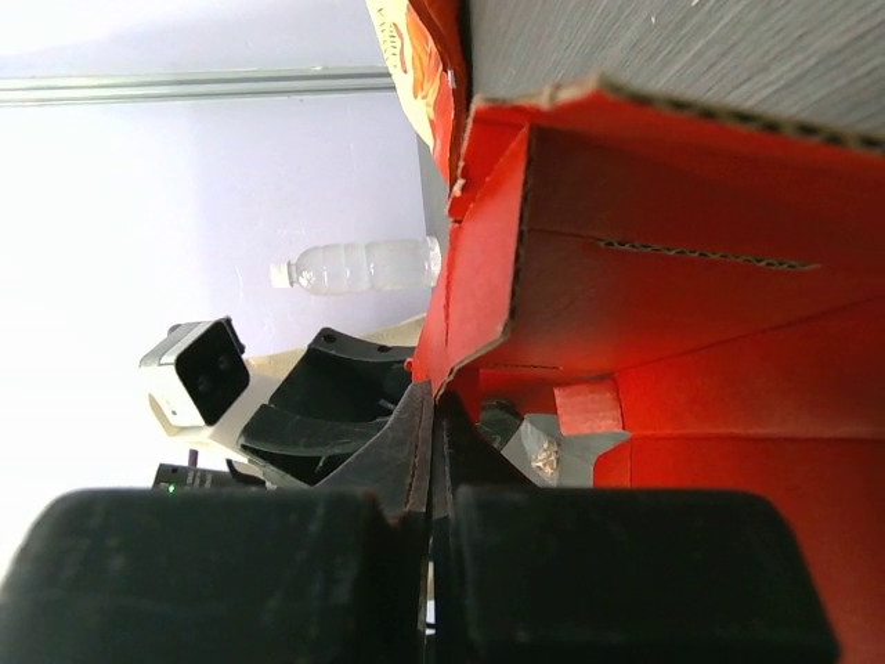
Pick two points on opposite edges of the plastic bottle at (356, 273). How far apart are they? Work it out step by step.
True size ≈ 5.9 cm
Edges: (354, 242), (358, 291)
Size in the image = √((358 − 354)² + (291 − 242)²) = 49 px
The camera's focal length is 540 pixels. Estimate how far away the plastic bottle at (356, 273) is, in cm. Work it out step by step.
Depth = focal length × true size ÷ size in the image = 540 × 5.9 ÷ 49 = 65.0 cm
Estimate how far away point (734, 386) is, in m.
0.134
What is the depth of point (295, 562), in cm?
3.2
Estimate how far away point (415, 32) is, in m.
0.482
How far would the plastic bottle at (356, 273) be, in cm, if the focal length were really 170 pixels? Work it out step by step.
Depth = focal length × true size ÷ size in the image = 170 × 5.9 ÷ 49 = 20.5 cm
